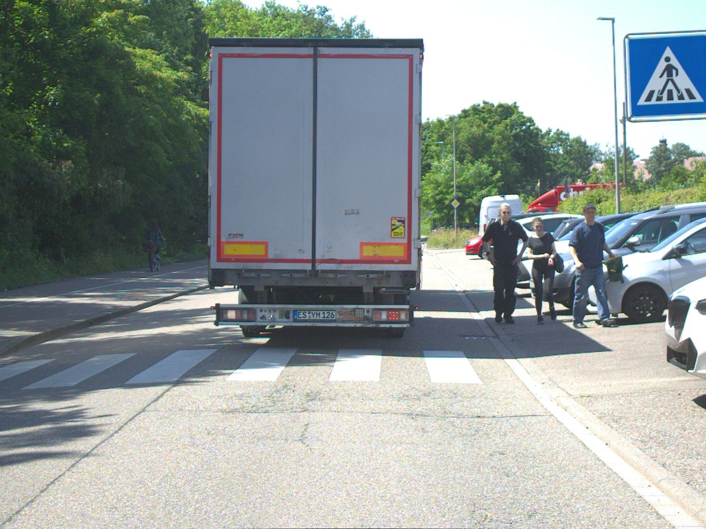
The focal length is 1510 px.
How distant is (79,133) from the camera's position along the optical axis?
46429 mm

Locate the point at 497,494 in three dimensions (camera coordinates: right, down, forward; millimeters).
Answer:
(827, 1309, 8647)

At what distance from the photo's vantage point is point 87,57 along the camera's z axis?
47.4 metres

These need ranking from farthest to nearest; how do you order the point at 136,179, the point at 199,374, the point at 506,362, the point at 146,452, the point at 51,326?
the point at 136,179 → the point at 51,326 → the point at 506,362 → the point at 199,374 → the point at 146,452

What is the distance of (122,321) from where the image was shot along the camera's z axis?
26036mm

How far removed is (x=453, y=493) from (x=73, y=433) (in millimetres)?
3737

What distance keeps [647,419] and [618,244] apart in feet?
33.5

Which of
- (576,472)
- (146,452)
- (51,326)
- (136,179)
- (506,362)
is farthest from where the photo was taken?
(136,179)

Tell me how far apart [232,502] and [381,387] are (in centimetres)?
607

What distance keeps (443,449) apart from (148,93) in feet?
151

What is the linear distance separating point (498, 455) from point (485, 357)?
7664 millimetres

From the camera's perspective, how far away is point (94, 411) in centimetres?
1266

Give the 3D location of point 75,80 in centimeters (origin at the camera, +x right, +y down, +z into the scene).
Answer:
(-854, -561, 4641)

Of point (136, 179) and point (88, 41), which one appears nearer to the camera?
point (88, 41)

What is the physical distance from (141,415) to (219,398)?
1130mm

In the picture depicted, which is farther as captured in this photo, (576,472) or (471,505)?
(576,472)

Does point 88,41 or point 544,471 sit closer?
point 544,471

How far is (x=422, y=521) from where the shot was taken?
7786 mm

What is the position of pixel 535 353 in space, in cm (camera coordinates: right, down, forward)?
(220, 107, 1830)

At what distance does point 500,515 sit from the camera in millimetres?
7988

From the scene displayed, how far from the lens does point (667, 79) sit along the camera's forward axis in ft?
46.1

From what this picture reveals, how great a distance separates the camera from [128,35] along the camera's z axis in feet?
194

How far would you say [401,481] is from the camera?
29.5ft
